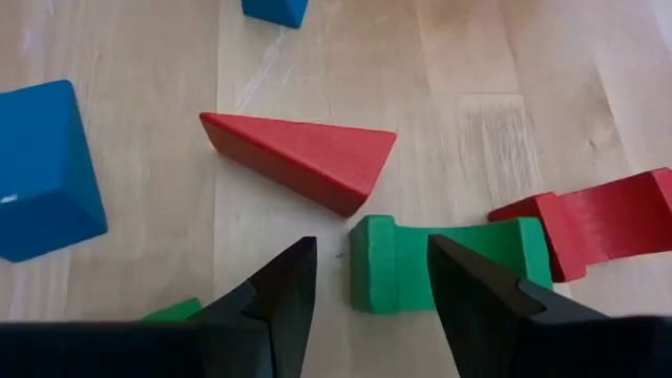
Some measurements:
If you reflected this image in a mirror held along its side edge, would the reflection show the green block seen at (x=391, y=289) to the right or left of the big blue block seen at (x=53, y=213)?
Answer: left
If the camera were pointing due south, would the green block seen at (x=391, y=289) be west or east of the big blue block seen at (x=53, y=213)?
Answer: west
